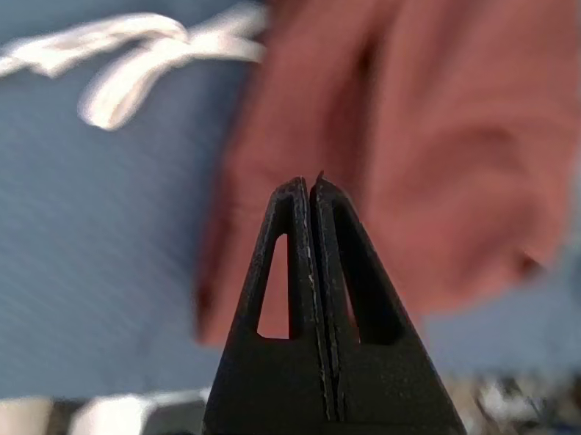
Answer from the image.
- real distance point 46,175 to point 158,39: 4 inches.
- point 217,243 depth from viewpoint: 10 inches.
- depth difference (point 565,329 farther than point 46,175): 9 inches.
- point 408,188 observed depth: 11 inches.
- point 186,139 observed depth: 11 inches.
